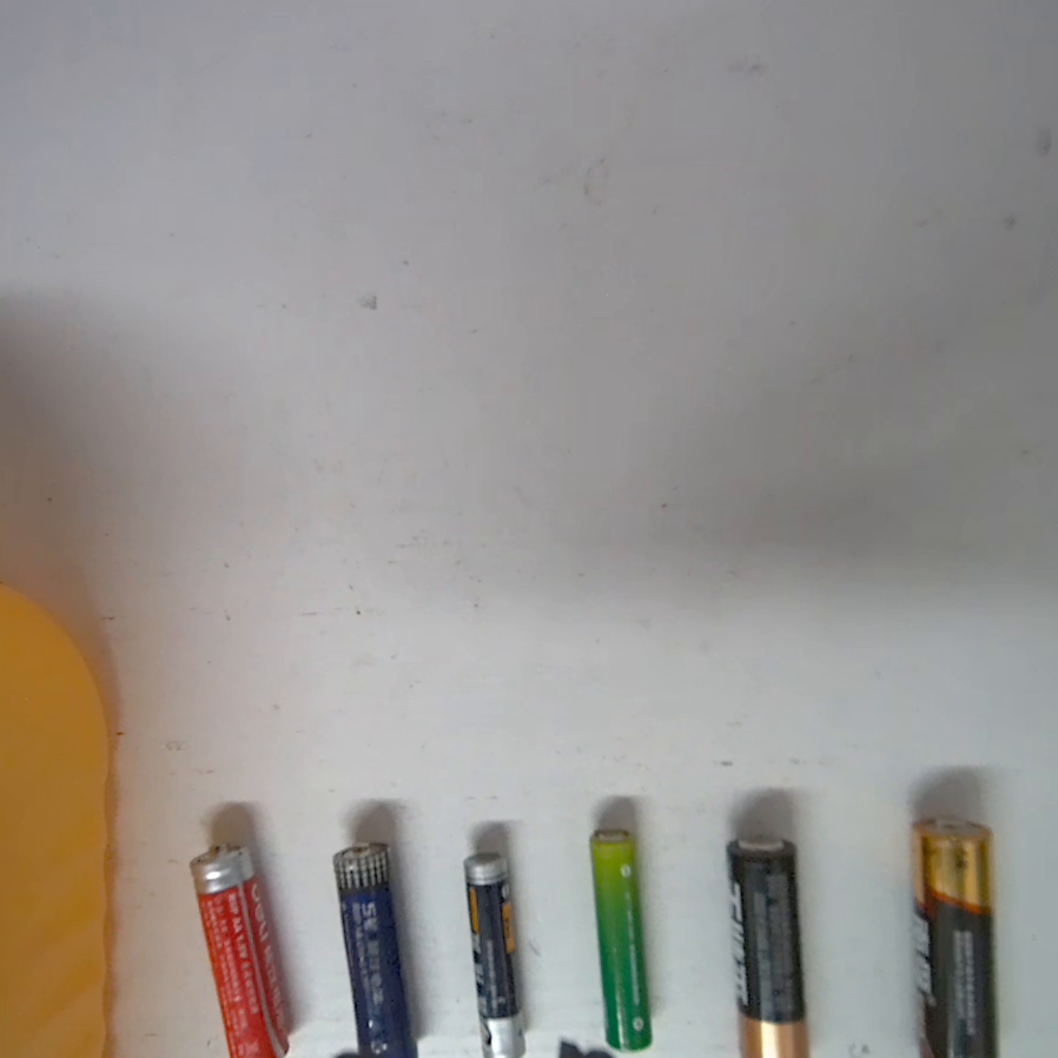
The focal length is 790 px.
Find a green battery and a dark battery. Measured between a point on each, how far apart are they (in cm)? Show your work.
Green battery: at (613, 845), depth ≈ 16.8 cm
Dark battery: at (361, 865), depth ≈ 17.5 cm
Difference across the image ≈ 5.5 cm
Depth difference = 17.5 − 16.8 = 0.7 cm
Distance = √(difference across the image² + depth difference²) = √(5.5² + 0.7²) = 5.5 cm
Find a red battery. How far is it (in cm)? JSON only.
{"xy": [243, 958], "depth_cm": 18.2}
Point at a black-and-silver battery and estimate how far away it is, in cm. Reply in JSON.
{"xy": [487, 870], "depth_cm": 17.3}
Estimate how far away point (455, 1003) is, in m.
0.184
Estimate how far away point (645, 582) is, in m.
0.173
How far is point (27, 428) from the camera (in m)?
0.199
